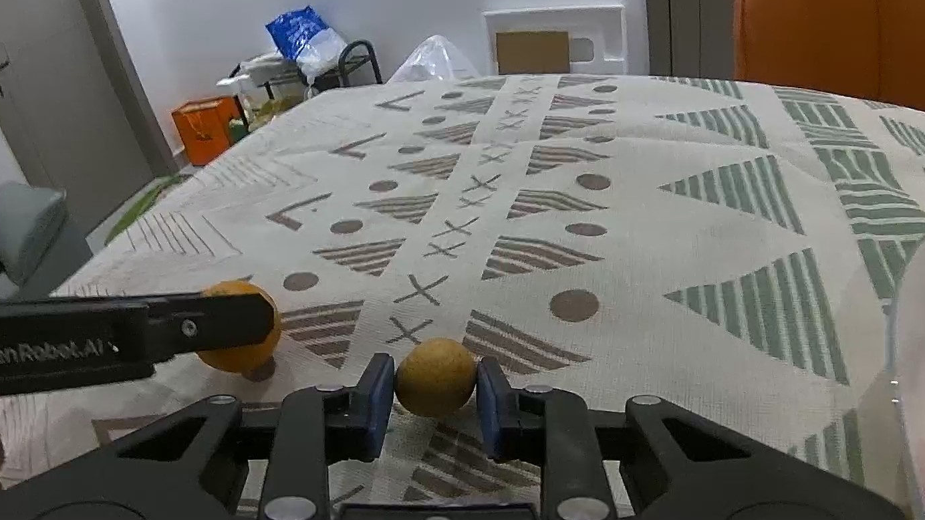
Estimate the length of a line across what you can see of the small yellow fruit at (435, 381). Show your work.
Real size ≈ 2.3 cm
Opposite edges: (435, 338), (435, 417)
Size in pixels = 417 - 338 = 79 px
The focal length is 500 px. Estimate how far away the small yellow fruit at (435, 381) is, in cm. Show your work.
Distance = focal length · real size / size in pixels = 500 · 2.3 / 79 = 14.6 cm
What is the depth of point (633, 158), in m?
0.270
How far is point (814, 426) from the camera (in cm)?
12.3
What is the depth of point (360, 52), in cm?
182.2
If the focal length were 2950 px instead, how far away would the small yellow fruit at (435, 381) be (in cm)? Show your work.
Distance = focal length · real size / size in pixels = 2950 · 2.3 / 79 = 85.9 cm
